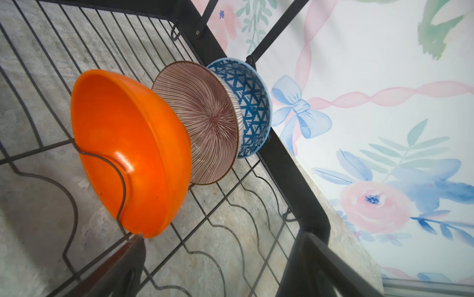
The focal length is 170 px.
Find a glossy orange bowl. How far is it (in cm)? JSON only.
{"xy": [123, 143], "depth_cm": 14.5}
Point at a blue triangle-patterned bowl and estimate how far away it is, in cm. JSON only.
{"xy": [252, 103], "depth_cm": 18.8}
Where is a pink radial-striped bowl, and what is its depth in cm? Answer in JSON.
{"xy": [202, 120], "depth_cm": 20.8}
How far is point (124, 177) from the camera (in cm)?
15.2
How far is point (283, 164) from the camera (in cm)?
26.5
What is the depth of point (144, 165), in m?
0.15
